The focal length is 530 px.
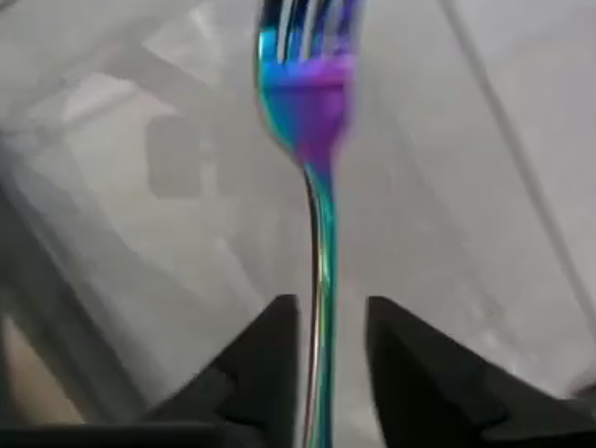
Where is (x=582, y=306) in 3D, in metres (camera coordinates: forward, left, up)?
(0.284, -0.151, -0.044)

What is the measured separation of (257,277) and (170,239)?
4.6 cm

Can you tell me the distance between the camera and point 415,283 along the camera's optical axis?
0.893 feet

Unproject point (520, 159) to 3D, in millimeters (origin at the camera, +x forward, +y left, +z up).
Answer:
(257, -106, 31)

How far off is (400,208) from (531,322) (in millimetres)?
100

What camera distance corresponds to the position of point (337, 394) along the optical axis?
0.951 ft

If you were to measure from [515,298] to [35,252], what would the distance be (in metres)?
0.242

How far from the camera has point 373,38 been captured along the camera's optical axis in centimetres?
23.4

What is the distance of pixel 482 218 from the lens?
265 mm

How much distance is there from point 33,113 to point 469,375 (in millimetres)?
221

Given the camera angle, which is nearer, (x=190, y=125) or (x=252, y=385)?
(x=252, y=385)

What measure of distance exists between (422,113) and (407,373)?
18.9cm

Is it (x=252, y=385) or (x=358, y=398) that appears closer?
(x=252, y=385)

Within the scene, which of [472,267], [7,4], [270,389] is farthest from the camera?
[472,267]

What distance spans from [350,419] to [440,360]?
0.228 m

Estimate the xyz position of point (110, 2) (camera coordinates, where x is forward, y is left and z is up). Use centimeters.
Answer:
(21.9, 7.9, 9.3)

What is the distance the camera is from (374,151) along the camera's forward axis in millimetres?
249

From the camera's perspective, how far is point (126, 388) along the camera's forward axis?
263 mm

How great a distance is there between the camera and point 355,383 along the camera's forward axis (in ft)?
0.947

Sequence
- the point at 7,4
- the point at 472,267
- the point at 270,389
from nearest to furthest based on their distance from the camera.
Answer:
the point at 270,389 → the point at 7,4 → the point at 472,267

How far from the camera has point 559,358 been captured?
29.3 cm

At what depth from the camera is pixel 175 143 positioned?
0.237 m

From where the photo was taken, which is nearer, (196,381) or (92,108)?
(196,381)
